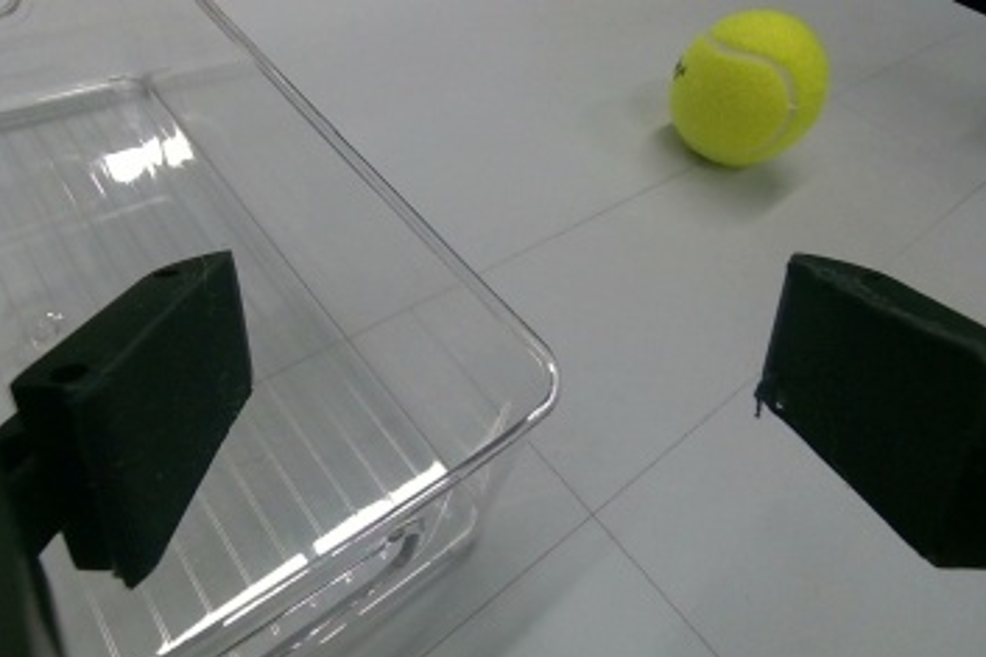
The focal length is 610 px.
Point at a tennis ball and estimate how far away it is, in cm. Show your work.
Location: (749, 71)
Edge pixels: (699, 37), (800, 138)
Size in the image = sqrt((800 - 699)^2 + (138 - 37)^2) = 143 px
Physical size ≈ 6.3 cm
Distance = focal length * physical size / size in the image = 610 * 6.3 / 143 = 26.9 cm
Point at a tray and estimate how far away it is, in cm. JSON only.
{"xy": [76, 171], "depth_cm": 22.6}
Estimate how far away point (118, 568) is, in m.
0.069
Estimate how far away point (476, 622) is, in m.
0.155
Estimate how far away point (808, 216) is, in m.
0.285
